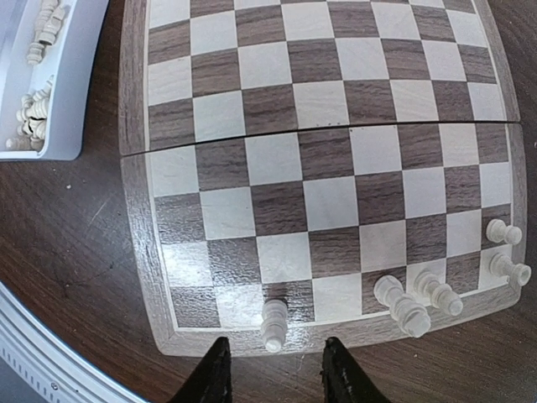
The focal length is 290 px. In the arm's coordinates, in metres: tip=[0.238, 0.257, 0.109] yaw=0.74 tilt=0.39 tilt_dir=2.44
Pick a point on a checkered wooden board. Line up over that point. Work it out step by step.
Checkered wooden board: pixel (239, 67)
Spot straight below the gripper: (283, 285)
Error right in the image ≈ -0.024 m
Error up in the image ≈ 0.133 m
Image right, in the arm's axes = (cos(yaw), sin(yaw)) = (cos(0.74), sin(0.74)) = (0.738, 0.674)
Image up, in the arm's axes = (-sin(yaw), cos(yaw)) = (-0.674, 0.738)
Move = error right · image right + error up · image up = -0.024 · (0.738, 0.674) + 0.133 · (-0.674, 0.738) = (-0.107, 0.082) m
Goal = tip + move = (0.238, 0.257) + (-0.107, 0.082) = (0.131, 0.339) m
Length of the move = √((-0.107)² + 0.082²) = 0.135 m
Lined up before the move (within 0.02 m)? 0.135 ≥ 0.02, so no
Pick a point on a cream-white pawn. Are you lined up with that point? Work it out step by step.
Cream-white pawn: pixel (411, 315)
Spot straight below the gripper: (283, 285)
Error right in the image ≈ 0.063 m
Error up in the image ≈ -0.004 m
Image right, in the arm's axes = (cos(yaw), sin(yaw)) = (cos(0.74), sin(0.74)) = (0.738, 0.674)
Image up, in the arm's axes = (-sin(yaw), cos(yaw)) = (-0.674, 0.738)
Move = error right · image right + error up · image up = 0.063 · (0.738, 0.674) + (-0.004) · (-0.674, 0.738) = (0.049, 0.040) m
Goal = tip + move = (0.238, 0.257) + (0.049, 0.040) = (0.287, 0.297) m
Length of the move = √(0.049² + 0.040²) = 0.063 m
Lined up (within 0.02 m)? 0.063 ≥ 0.02, so no
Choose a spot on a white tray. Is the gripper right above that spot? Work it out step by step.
White tray: pixel (68, 60)
Spot straight below the gripper: (283, 285)
Error right in the image ≈ -0.157 m
Error up in the image ≈ 0.159 m
Image right, in the arm's axes = (cos(yaw), sin(yaw)) = (cos(0.74), sin(0.74)) = (0.738, 0.674)
Image up, in the arm's axes = (-sin(yaw), cos(yaw)) = (-0.674, 0.738)
Move = error right · image right + error up · image up = -0.157 · (0.738, 0.674) + 0.159 · (-0.674, 0.738) = (-0.223, 0.012) m
Goal = tip + move = (0.238, 0.257) + (-0.223, 0.012) = (0.015, 0.269) m
Length of the move = √((-0.223)² + 0.012²) = 0.223 m
Lined up (within 0.02 m)? 0.223 ≥ 0.02, so no
